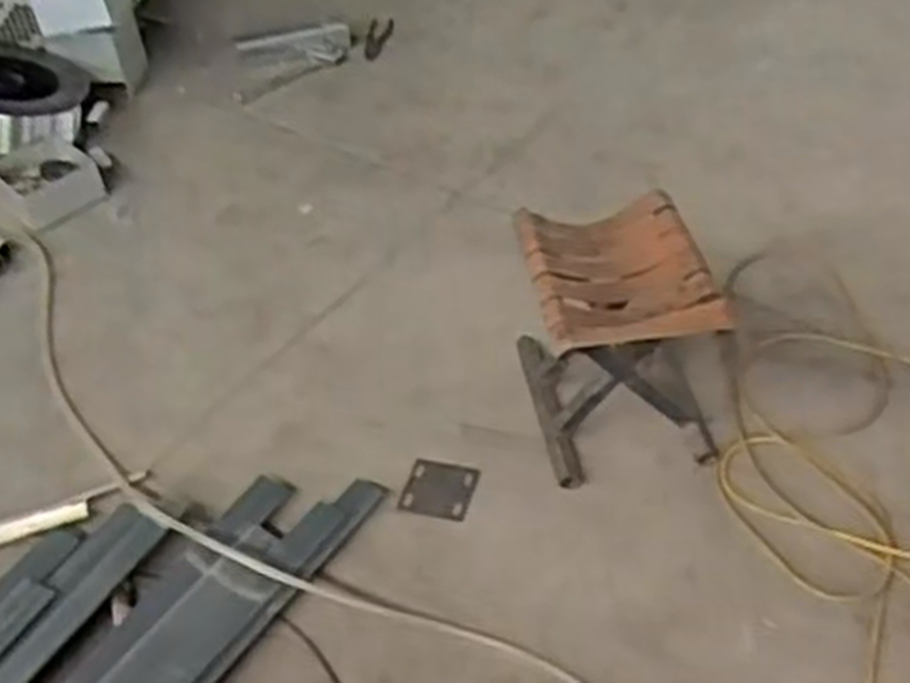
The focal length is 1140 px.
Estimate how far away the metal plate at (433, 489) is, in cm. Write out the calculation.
Edges: (405, 483), (471, 497)
Physical size ~ 10.0 cm
Apparent size = sqrt((471 - 405)**2 + (497 - 483)**2) = 67 px
Depth = focal length * physical size / apparent size = 1140 * 10.0 / 67 = 170.1 cm
